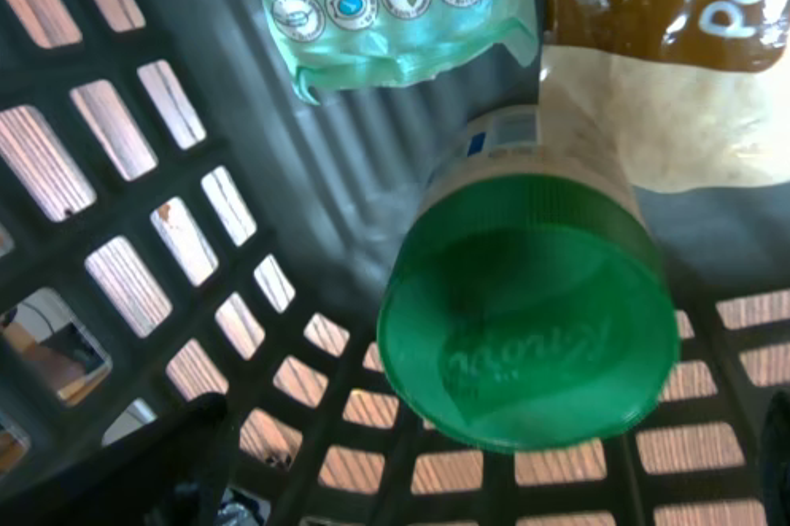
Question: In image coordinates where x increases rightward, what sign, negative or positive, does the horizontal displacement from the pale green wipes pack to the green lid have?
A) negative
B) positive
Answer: B)

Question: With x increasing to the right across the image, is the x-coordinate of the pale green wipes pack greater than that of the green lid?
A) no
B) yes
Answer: A)

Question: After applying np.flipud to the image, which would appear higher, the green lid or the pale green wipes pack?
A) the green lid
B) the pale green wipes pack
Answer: A)

